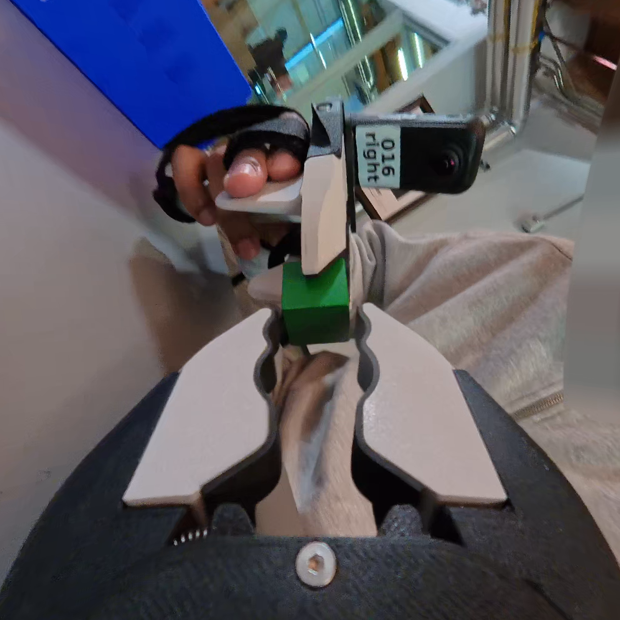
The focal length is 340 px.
depth from camera for the spot at pixel (389, 128)
I need it in centimeters.
Approximately 22.2 centimeters.

depth from camera for the spot at pixel (260, 29)
I need it in centimeters.
Approximately 518.1 centimeters.

depth from camera for the spot at pixel (245, 359)
I need it in centimeters.
Approximately 9.7 centimeters.

depth from camera for the spot at pixel (255, 69)
I need it in centimeters.
Approximately 437.7 centimeters.

depth from camera for the spot at pixel (513, 511)
I need it in centimeters.
Approximately 5.7 centimeters.

